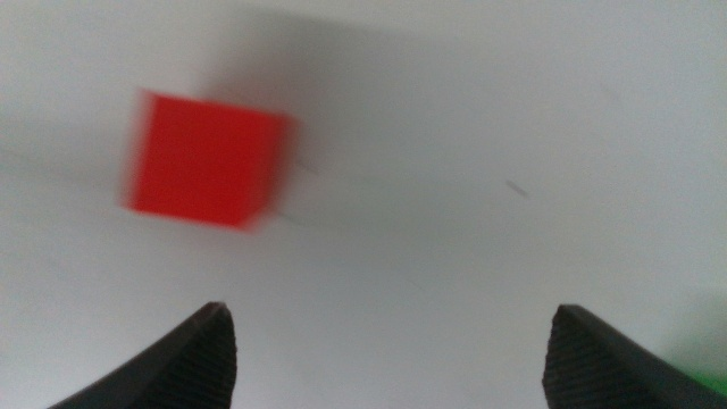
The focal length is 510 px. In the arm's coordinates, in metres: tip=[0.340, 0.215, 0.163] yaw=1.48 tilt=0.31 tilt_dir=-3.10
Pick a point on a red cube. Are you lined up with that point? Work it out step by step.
Red cube: pixel (208, 166)
Spot straight below the gripper: (387, 262)
Gap right in the image: about -0.067 m
Gap up in the image: about 0.045 m
Image right, in the arm's axes = (cos(yaw), sin(yaw)) = (cos(1.48), sin(1.48)) = (0.091, 0.996)
Image up, in the arm's axes = (-sin(yaw), cos(yaw)) = (-0.996, 0.091)
Move = gap right * image right + gap up * image up = -0.067 * (0.091, 0.996) + 0.045 * (-0.996, 0.091) = (-0.051, -0.063) m
Goal = tip + move = (0.340, 0.215) + (-0.051, -0.063) = (0.289, 0.152) m
Length of the move = sqrt((-0.051)^2 + (-0.063)^2) = 0.081 m
Lined up (within 0.02 m)? 0.081 >= 0.02, so no
